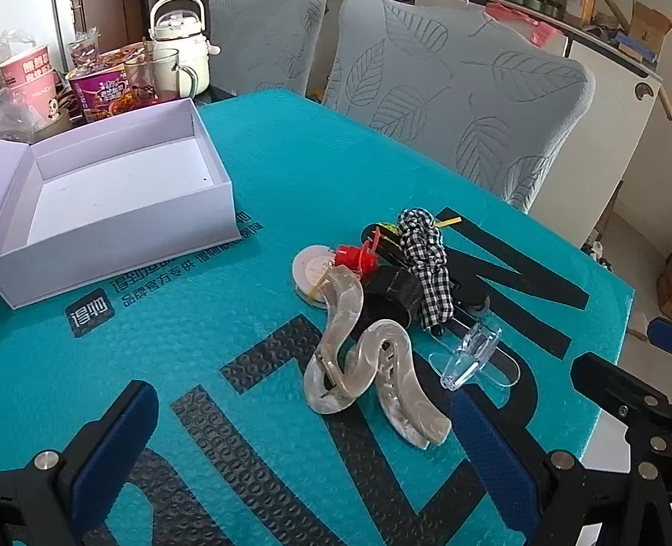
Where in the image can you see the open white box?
(117, 213)

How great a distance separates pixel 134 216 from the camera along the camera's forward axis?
21.9 cm

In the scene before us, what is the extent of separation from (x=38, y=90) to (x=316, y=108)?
40.7 cm

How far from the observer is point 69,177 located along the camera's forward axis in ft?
1.060

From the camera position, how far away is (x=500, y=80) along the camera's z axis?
421 millimetres

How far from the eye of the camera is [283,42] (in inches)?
26.04

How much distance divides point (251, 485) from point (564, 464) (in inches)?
6.01

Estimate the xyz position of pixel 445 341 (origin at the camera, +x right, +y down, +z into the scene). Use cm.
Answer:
(7.6, 4.6, 23.3)

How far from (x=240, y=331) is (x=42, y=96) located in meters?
0.463

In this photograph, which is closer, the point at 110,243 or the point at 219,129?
the point at 110,243

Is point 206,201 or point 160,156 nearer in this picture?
point 206,201

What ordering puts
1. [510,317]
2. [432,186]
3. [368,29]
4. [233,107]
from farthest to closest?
1. [368,29]
2. [233,107]
3. [432,186]
4. [510,317]

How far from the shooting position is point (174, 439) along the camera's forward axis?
0.552 feet

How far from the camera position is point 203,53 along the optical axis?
480 millimetres

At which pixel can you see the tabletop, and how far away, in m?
(70, 381), 0.177 m

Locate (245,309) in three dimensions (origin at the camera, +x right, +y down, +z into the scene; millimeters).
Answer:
(-61, 25, 235)

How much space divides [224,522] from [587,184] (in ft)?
5.032

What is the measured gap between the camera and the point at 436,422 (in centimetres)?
16.9

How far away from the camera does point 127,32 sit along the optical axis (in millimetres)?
2517
